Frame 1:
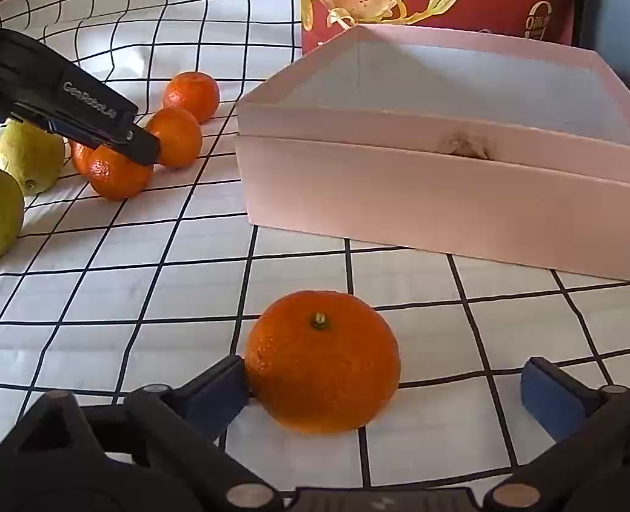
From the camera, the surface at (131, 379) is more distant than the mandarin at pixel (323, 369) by 0.057m.
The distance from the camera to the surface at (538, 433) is 0.131m.
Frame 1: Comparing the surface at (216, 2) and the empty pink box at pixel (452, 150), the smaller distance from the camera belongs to the empty pink box at pixel (452, 150).
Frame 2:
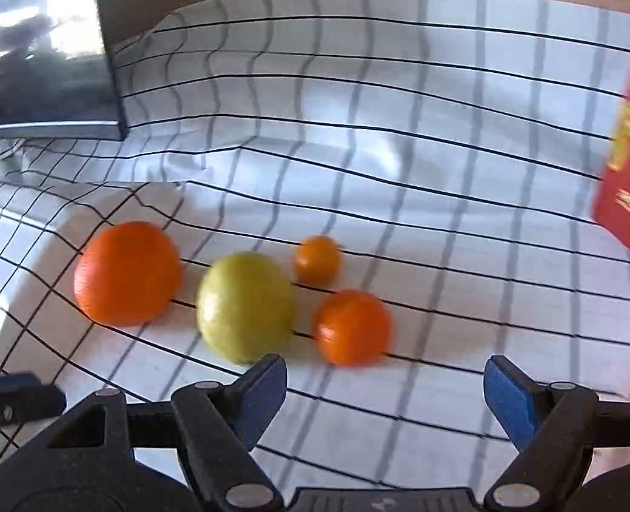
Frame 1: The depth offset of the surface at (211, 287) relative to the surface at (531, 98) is -0.108m.
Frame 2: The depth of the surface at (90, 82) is 0.320m.
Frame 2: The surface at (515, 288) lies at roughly 0.283m from the camera.
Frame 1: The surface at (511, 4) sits 0.303m from the camera.
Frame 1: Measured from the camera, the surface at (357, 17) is 0.353m away.
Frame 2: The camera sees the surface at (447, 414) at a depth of 0.230m.
